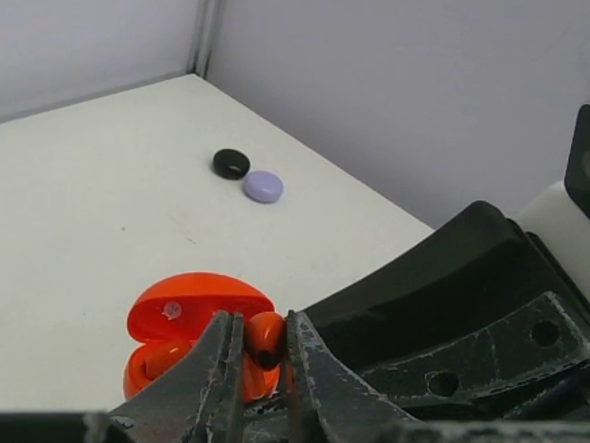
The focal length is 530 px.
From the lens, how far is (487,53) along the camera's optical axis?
65.9cm

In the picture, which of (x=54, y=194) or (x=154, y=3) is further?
(x=154, y=3)

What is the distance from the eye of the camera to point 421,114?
2.398 ft

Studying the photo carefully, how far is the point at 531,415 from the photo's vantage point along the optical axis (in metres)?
0.163

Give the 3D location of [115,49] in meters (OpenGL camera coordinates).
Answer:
(-0.256, 0.244, -0.760)

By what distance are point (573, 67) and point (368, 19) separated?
25.7cm

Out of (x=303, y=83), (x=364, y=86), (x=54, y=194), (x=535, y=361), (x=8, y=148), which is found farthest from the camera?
(x=303, y=83)

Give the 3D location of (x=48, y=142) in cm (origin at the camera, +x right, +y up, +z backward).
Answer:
(-29.9, 9.5, -63.3)

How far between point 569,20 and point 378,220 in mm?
303

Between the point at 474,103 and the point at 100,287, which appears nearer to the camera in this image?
the point at 100,287

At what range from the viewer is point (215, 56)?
0.896 m

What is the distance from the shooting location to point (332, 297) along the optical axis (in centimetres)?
19.3

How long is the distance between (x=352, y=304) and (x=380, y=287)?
12mm

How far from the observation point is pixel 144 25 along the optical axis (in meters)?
0.780

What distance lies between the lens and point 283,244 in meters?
0.614

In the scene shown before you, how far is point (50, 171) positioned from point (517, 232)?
54.6cm

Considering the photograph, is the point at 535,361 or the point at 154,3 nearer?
the point at 535,361

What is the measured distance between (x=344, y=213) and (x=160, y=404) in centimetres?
62.4

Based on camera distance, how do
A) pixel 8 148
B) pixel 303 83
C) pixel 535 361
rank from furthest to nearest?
pixel 303 83
pixel 8 148
pixel 535 361

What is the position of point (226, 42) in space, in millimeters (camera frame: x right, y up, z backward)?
(-111, 287, -873)

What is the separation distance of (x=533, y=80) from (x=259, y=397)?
1.965 ft

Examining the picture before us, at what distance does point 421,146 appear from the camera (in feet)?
2.450

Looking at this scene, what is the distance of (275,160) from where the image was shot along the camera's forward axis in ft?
2.453
